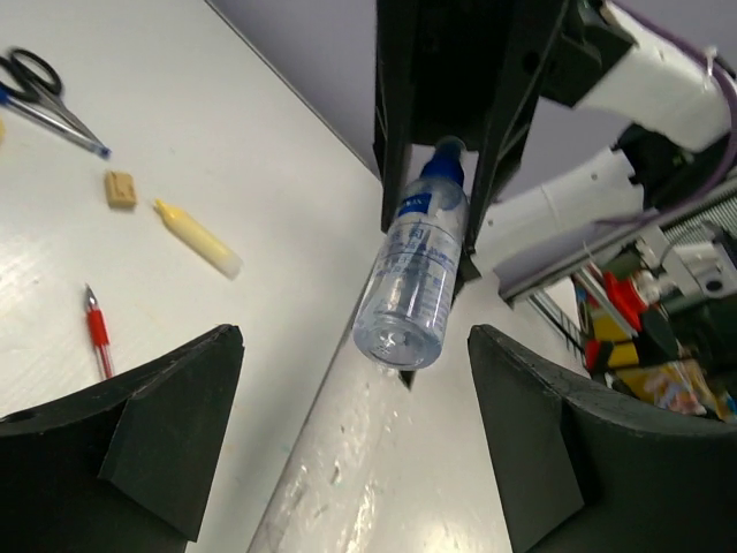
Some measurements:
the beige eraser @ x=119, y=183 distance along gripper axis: 0.253 m
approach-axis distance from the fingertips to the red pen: 0.114 m
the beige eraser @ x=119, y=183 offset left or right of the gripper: 0.229 m left
